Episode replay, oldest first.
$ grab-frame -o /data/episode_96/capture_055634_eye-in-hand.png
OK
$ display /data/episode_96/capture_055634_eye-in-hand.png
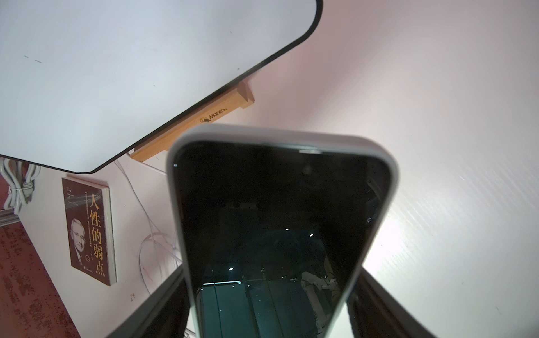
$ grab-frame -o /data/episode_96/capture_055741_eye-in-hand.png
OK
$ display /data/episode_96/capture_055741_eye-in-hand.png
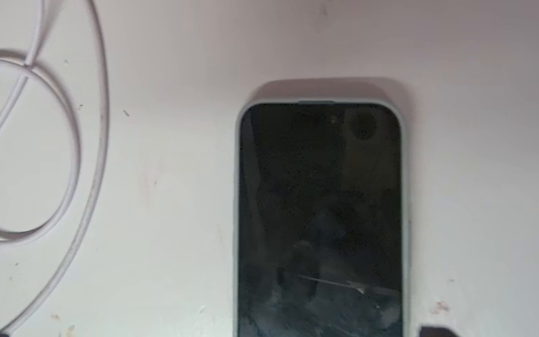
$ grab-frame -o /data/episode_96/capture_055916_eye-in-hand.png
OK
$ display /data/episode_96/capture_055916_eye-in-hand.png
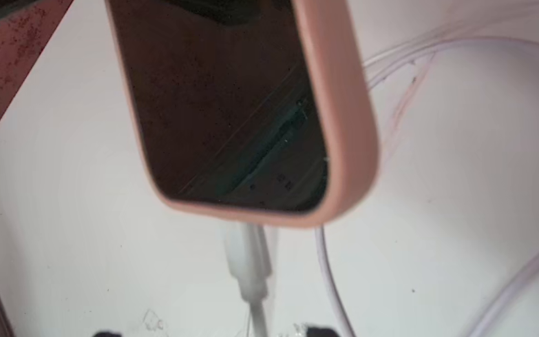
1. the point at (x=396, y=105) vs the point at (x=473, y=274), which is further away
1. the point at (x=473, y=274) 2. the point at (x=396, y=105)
2
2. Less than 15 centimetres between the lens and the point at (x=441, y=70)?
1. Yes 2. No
2
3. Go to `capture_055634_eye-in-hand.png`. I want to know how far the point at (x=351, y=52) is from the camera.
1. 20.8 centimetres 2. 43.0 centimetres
1
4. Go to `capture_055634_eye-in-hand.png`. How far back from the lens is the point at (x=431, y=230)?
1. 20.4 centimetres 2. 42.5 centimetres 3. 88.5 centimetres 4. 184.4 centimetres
1
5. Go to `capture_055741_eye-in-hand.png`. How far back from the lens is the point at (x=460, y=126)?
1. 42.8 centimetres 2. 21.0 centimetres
2
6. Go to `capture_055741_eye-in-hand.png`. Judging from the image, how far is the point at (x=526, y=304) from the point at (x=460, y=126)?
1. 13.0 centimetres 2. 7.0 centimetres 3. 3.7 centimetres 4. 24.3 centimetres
2
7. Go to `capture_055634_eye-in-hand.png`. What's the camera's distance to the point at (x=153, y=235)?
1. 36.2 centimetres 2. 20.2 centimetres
1
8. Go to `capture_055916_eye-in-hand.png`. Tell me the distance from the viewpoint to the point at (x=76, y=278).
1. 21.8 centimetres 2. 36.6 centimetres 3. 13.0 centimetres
2
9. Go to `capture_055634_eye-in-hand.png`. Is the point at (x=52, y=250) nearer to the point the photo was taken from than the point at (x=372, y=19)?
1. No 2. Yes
1
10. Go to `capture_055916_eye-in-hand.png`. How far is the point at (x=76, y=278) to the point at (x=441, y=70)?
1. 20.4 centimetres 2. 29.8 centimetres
2
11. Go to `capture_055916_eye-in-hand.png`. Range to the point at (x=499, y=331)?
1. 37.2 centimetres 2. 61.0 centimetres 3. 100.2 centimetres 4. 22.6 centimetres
4
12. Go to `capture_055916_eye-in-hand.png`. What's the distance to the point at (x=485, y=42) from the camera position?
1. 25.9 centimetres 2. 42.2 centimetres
1
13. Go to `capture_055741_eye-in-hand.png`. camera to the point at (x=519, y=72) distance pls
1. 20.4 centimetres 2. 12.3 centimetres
1
